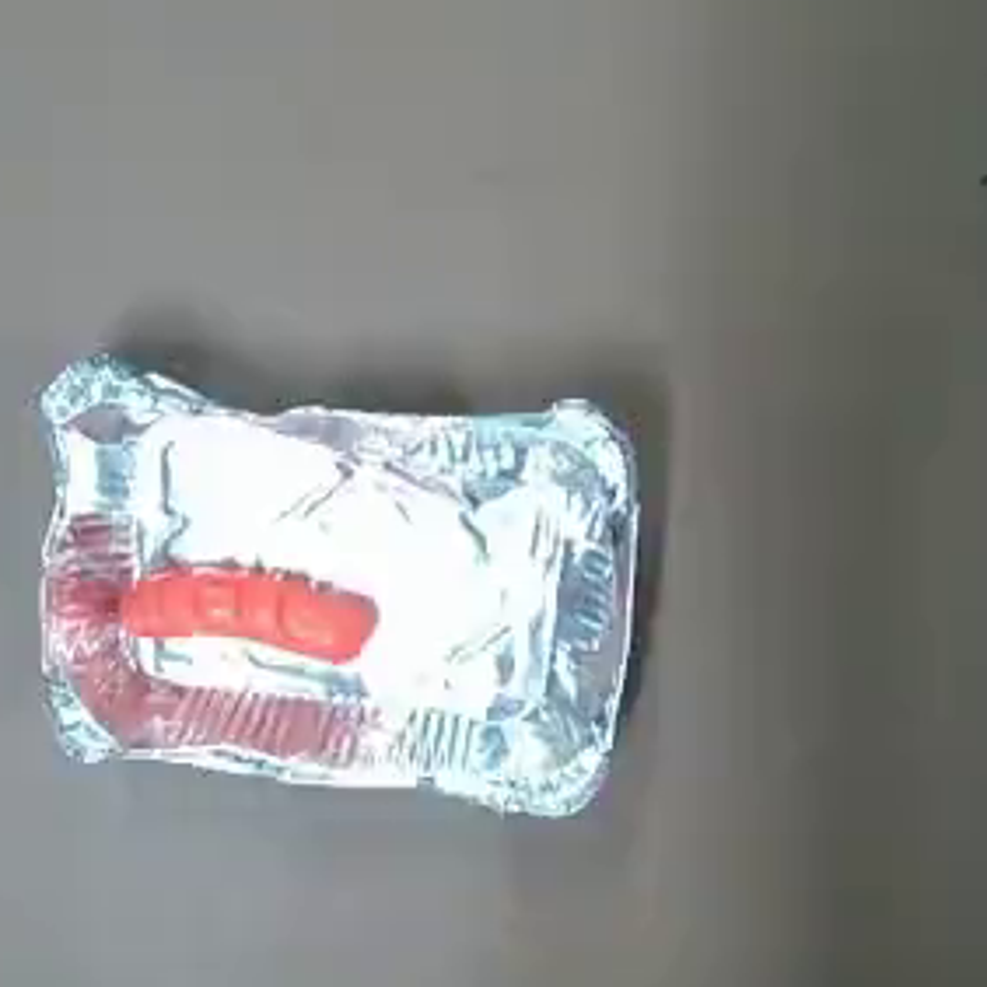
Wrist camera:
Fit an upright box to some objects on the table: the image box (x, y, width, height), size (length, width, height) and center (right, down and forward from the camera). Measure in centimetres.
- silver foil tray: [38, 357, 599, 459]; [22.5, 15.2, 4.7]; [-6.1, 3.7, 53.5] cm

